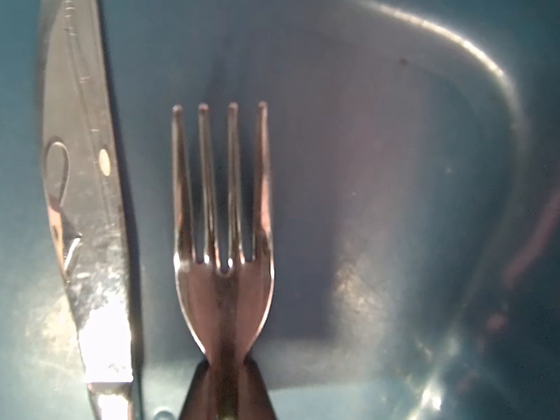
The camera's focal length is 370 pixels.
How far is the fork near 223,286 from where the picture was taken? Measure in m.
Looks like 0.08 metres.
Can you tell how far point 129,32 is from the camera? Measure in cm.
Looks like 7 centimetres.
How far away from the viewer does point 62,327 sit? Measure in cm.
Depth: 9 centimetres.
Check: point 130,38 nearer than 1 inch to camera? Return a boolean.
False
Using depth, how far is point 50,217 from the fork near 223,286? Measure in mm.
That's roughly 42 millimetres.
